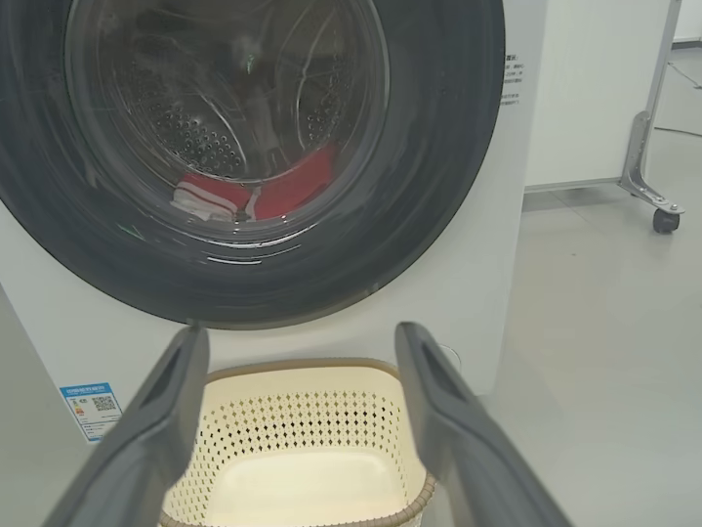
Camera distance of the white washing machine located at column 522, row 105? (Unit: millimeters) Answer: Roughly 492 millimeters
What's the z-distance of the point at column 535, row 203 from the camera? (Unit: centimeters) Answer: Roughly 135.8 centimeters
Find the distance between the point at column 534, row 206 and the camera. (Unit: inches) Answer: Roughly 53.0 inches
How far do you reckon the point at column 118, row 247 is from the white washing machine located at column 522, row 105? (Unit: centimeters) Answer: Roughly 43.1 centimeters
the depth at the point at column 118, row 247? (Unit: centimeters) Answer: Roughly 47.6 centimeters
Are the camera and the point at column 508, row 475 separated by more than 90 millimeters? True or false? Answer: False
